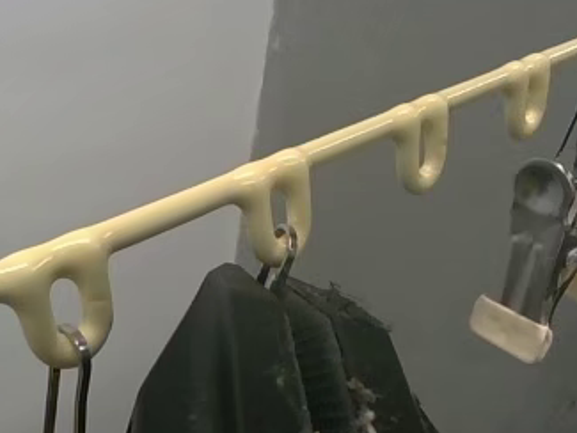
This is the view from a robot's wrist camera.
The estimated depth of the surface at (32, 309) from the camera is 9.9 cm.
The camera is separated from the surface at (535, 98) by 19.1 cm.
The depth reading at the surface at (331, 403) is 7.0 cm.
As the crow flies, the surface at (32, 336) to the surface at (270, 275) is 3.9 cm.
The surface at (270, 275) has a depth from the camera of 11.4 cm.
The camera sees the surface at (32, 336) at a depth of 10.1 cm.
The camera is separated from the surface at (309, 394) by 7.1 cm.
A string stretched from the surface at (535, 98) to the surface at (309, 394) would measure 14.3 cm.
